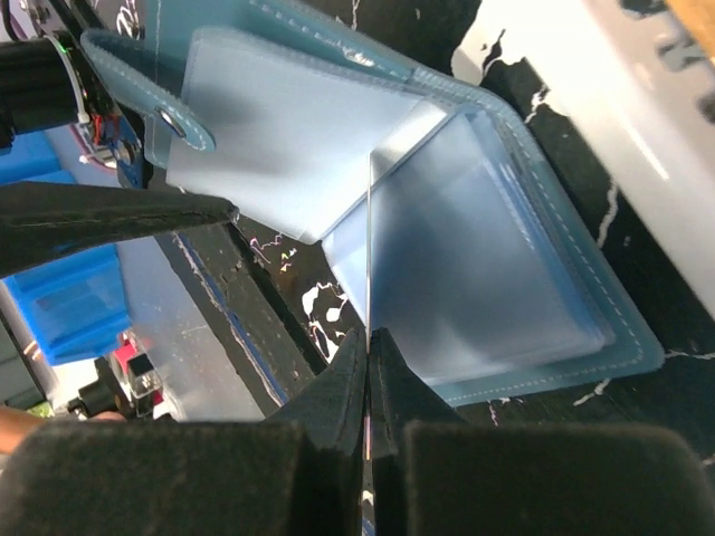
**Of the surface at (241, 175) and the surface at (188, 418), which sits deeper in the scene?
A: the surface at (188, 418)
B: the surface at (241, 175)**
A

**Which is closer: the surface at (133, 436), the surface at (647, 346)?
A: the surface at (647, 346)
B: the surface at (133, 436)**
B

**How far away does the surface at (610, 53) sit from the point where this was shot?
A: 0.063 m
B: 0.114 m**
A

**In three-dimensional space, how far apart are the surface at (188, 418) and the surface at (241, 175)?
A: 1.349 m
B: 0.614 m**
B

**Pick the nearer of the surface at (58, 42) and the surface at (165, 434).
A: the surface at (165, 434)
B: the surface at (58, 42)**
A

**Give me the direct distance from the surface at (647, 346) to the surface at (610, 53).
A: 0.079 m
B: 0.151 m**
A

